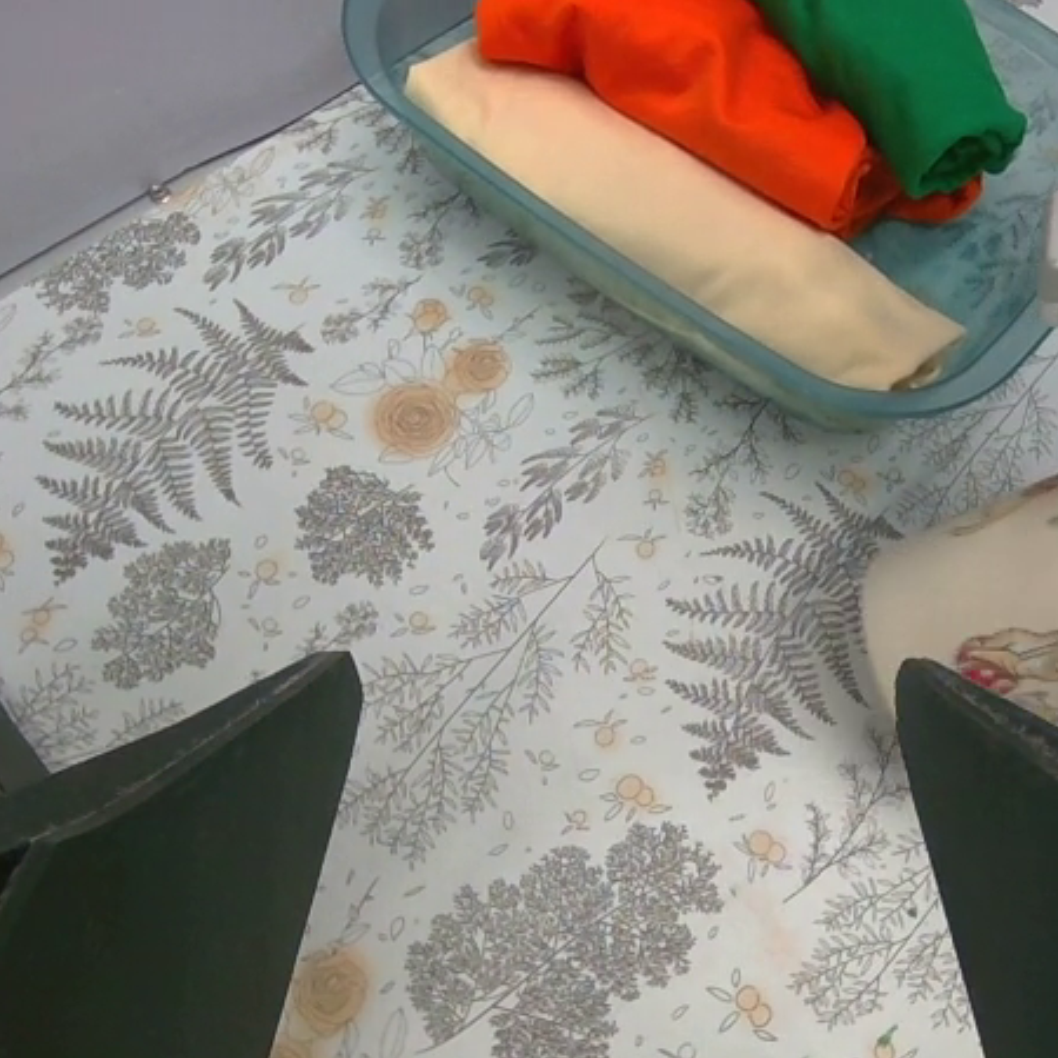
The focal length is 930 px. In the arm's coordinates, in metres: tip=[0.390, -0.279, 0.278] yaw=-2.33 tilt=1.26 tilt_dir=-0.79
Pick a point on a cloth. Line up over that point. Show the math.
Cloth: pixel (722, 245)
Going straight down, the gripper lands at: (569, 834)
Gap right in the image ≈ 0.058 m
Gap up in the image ≈ 0.248 m
Image right, in the arm's axes = (cos(yaw), sin(yaw)) = (cos(-2.33), sin(-2.33)) = (-0.688, -0.725)
Image up, in the arm's axes = (-sin(yaw), cos(yaw)) = (0.725, -0.688)
Move = gap right × image right + gap up × image up = 0.058 × (-0.688, -0.725) + 0.248 × (0.725, -0.688) = (0.140, -0.213) m
Target = tip + move = (0.390, -0.279) + (0.140, -0.213) = (0.530, -0.492) m
Distance to move = √(0.140² + (-0.213)²) = 0.255 m
Lined up to begin with (within 0.02 m)? 0.255 ≥ 0.02, so no
